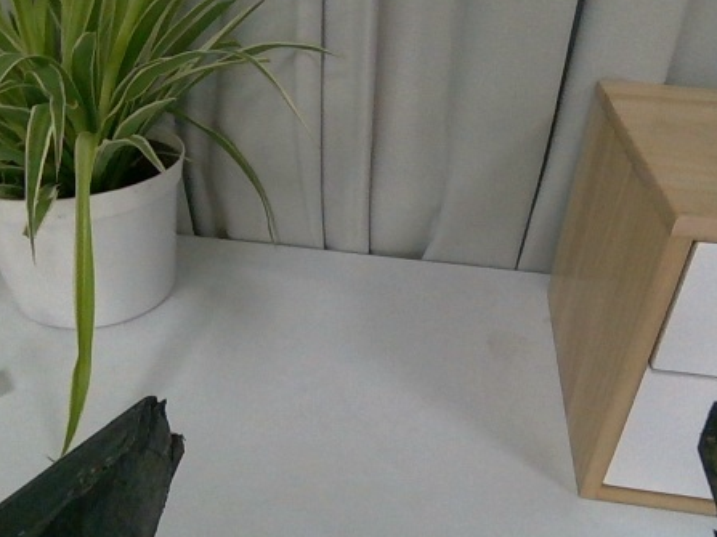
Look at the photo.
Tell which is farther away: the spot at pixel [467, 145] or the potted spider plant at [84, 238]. The spot at pixel [467, 145] is the more distant one.
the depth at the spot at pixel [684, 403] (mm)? About 351 millimetres from the camera.
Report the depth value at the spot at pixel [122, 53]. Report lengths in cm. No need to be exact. The spot at pixel [122, 53] sits about 45 centimetres away.
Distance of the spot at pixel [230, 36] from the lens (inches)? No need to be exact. 22 inches or so.
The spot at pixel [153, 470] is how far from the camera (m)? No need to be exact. Its depth is about 0.09 metres.
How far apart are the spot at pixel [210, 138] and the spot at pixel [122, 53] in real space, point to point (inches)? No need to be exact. Approximately 7 inches.
